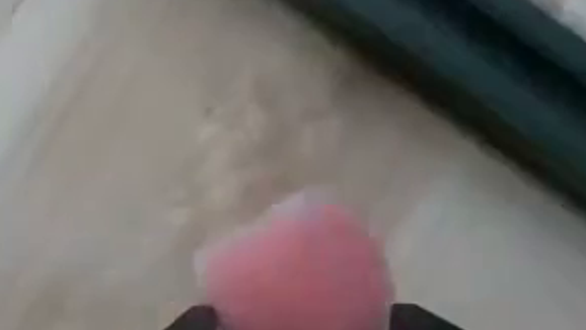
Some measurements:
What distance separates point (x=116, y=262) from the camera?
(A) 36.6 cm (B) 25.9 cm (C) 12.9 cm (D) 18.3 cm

(C)

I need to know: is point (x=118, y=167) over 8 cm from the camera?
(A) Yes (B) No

(A)

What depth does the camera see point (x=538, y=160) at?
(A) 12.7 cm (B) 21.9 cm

(A)

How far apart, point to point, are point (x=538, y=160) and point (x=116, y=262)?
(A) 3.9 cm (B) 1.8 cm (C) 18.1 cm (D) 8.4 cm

(D)

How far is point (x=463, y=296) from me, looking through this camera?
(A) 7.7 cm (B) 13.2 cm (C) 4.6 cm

(B)

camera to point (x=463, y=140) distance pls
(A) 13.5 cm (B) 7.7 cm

(A)

